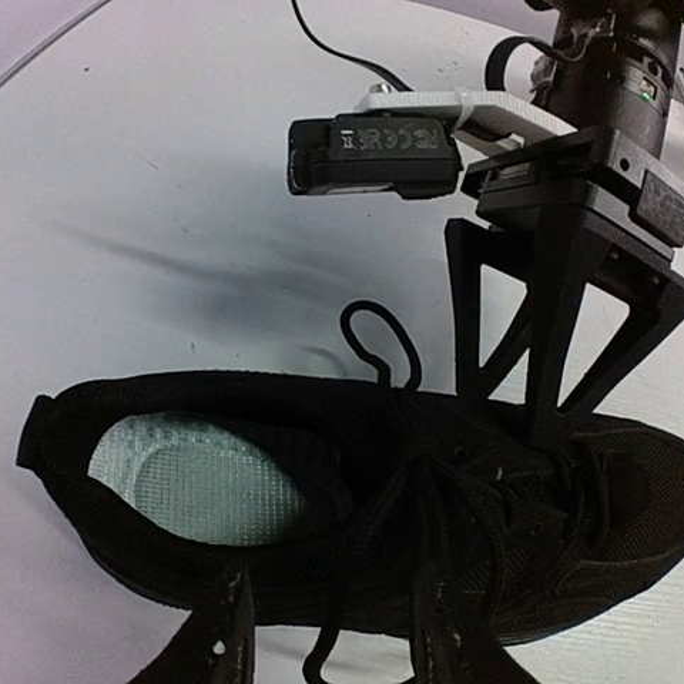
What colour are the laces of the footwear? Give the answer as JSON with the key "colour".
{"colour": "black"}

Q: lateral offset of the pale insole at pixel column 188, row 478 from the end effector's fingertips.
5.5cm left

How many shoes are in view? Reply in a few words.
Just one shoe

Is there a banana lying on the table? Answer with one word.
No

